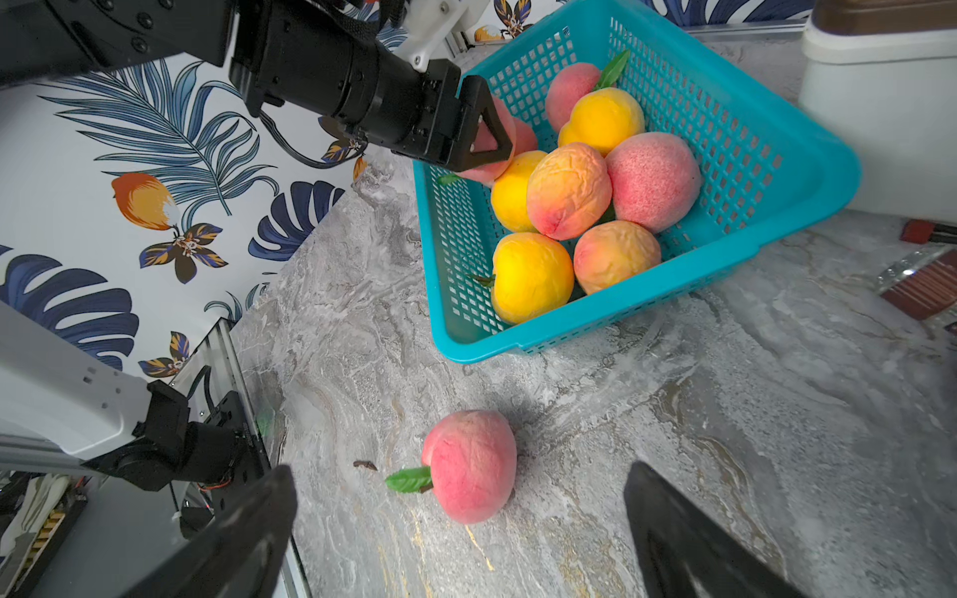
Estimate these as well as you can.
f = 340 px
Moving the green leaf at (406,480) over to the basket at (782,175) requires a horizontal shift in the frame to the right.
The vertical direction in the picture that takes the basket at (782,175) to the green leaf at (406,480) is down.
